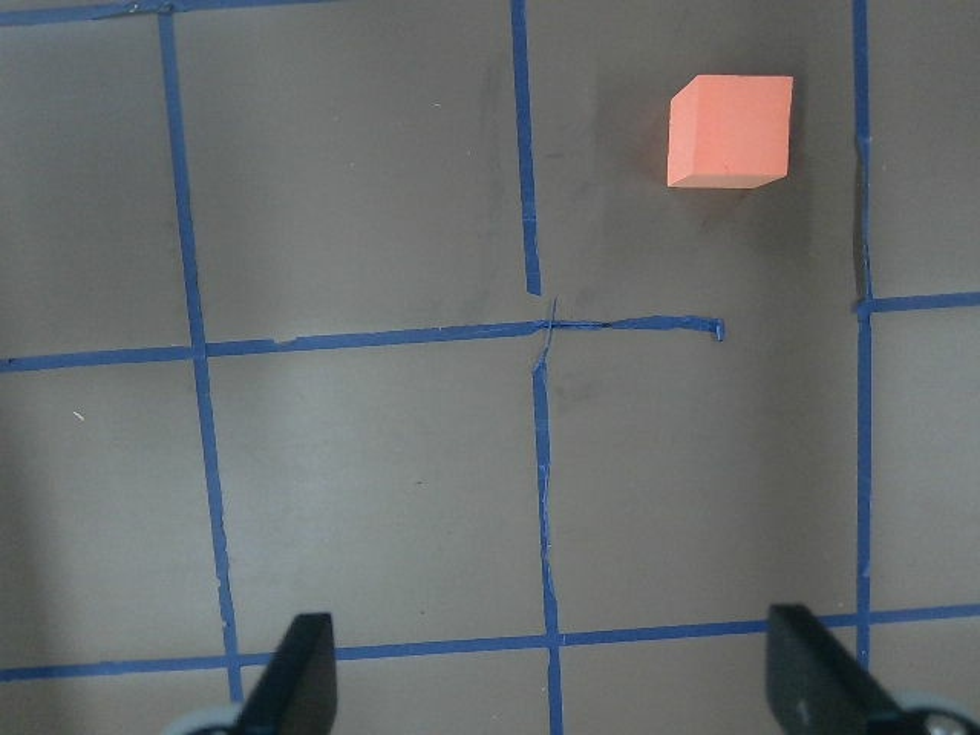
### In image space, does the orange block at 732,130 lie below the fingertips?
No

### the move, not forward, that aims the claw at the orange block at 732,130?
Right by 13.3 cm, up by 17.5 cm

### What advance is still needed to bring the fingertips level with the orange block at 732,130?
29.8 cm

